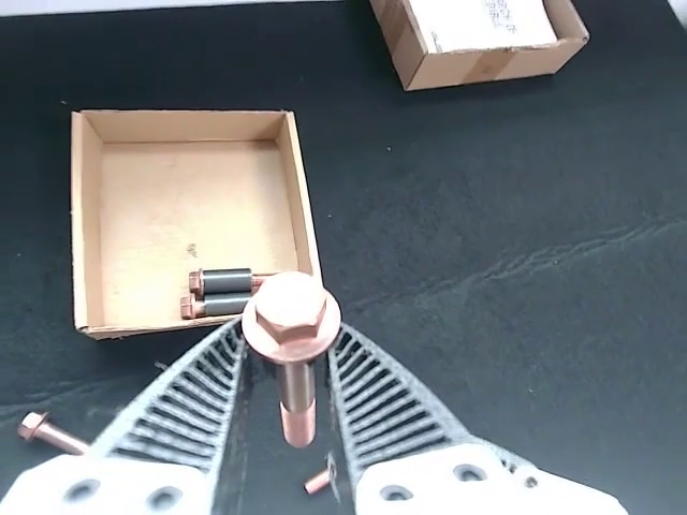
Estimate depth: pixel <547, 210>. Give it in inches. 18.1 inches
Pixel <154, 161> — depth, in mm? 377 millimeters
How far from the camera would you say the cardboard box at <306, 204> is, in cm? 36.8 centimeters
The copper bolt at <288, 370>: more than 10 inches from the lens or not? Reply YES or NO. NO
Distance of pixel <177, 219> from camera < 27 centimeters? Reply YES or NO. NO
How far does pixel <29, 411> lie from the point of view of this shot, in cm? 30.1 centimeters
